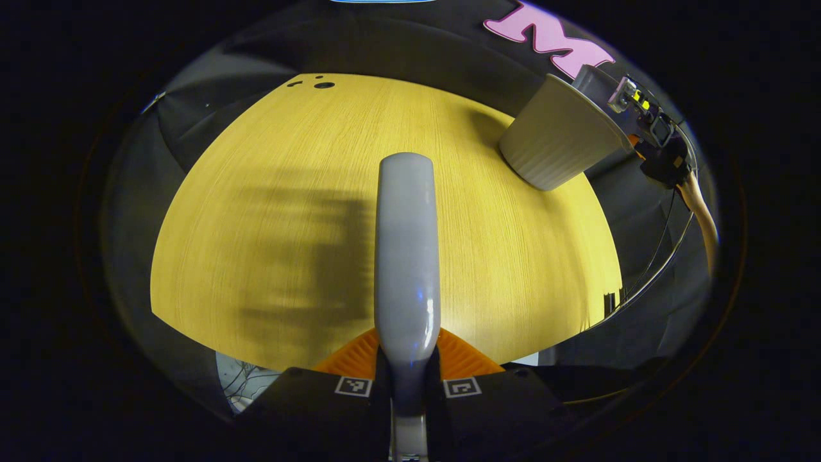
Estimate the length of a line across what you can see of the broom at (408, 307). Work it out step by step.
Physical size ~ 3.5 cm
Edges: (374, 307), (440, 307)
Size in the image = 440 - 374 = 66 px
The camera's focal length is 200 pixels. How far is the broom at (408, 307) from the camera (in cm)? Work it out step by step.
Depth = focal length * physical size / size in the image = 200 * 3.5 / 66 = 10.6 cm
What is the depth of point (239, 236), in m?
0.175
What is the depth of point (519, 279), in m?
0.258
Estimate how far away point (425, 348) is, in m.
0.093
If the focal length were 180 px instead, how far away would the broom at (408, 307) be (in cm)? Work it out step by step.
Depth = focal length * physical size / size in the image = 180 * 3.5 / 66 = 9.5 cm
